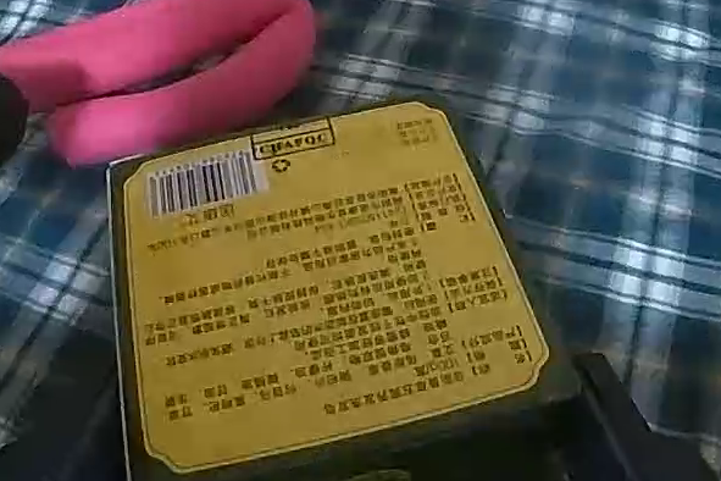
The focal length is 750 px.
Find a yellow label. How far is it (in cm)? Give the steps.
Location: (319, 277)
Opposite edges: (131, 324), (502, 239)
Apparent size = sqrt((502 - 131)**2 + (324 - 239)**2) = 381 px
Physical size ~ 5.8 cm
Depth = focal length * physical size / apparent size = 750 * 5.8 / 381 = 11.4 cm
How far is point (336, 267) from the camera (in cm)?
11.3
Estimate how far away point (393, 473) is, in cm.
10.1
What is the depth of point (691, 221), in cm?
15.0
